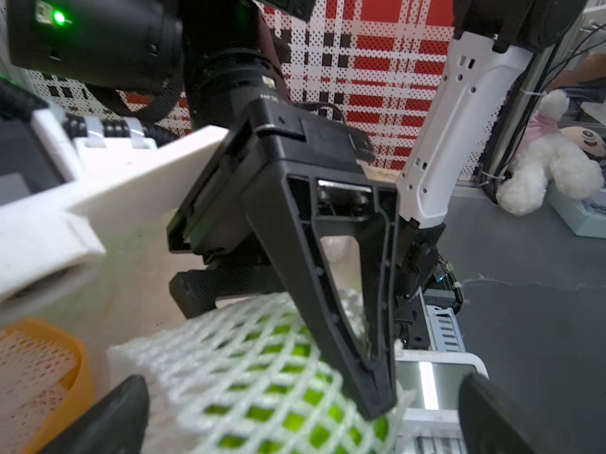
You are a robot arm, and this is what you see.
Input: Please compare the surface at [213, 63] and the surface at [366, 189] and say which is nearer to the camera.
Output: The surface at [366, 189].
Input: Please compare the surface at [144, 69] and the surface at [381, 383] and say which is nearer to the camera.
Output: The surface at [381, 383].
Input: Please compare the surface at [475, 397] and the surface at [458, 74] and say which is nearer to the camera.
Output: The surface at [475, 397].
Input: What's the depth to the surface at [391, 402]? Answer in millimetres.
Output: Roughly 106mm.
